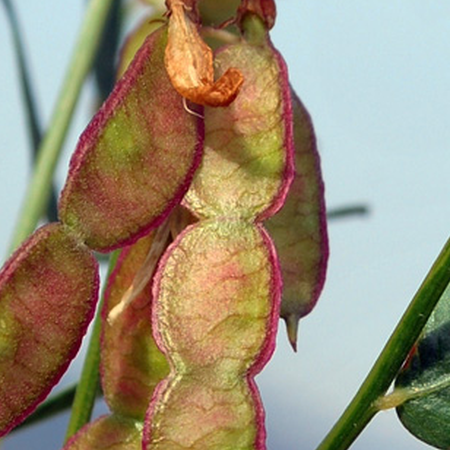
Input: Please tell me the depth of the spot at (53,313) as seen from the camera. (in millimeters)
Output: Its depth is about 128 mm.
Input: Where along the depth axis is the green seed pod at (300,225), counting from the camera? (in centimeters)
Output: It's roughly 13.4 cm from the lens.
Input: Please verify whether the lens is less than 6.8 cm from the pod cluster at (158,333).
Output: nope
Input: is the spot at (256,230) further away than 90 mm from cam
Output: yep
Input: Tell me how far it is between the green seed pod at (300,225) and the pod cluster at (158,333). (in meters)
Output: roughly 0.014 m
